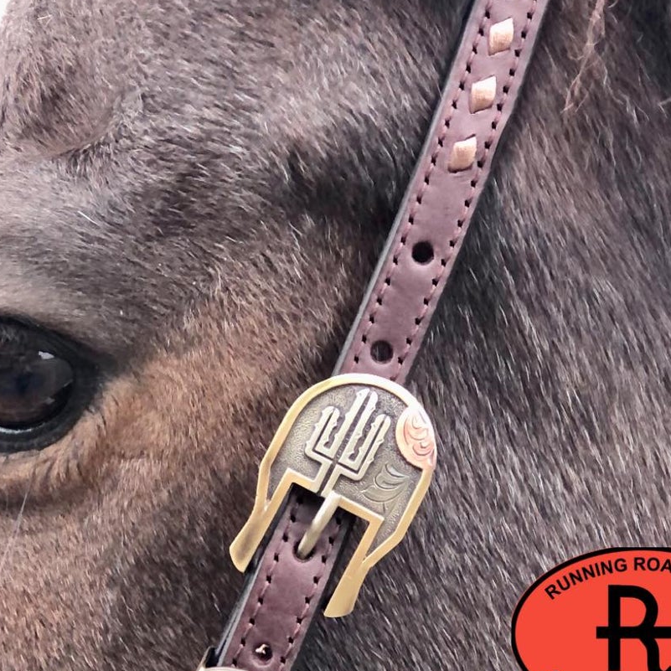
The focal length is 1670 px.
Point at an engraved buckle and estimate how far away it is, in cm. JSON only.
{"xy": [348, 470], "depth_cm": 40.4}
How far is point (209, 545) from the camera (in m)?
0.416
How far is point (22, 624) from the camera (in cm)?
42.2
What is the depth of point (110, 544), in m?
0.416
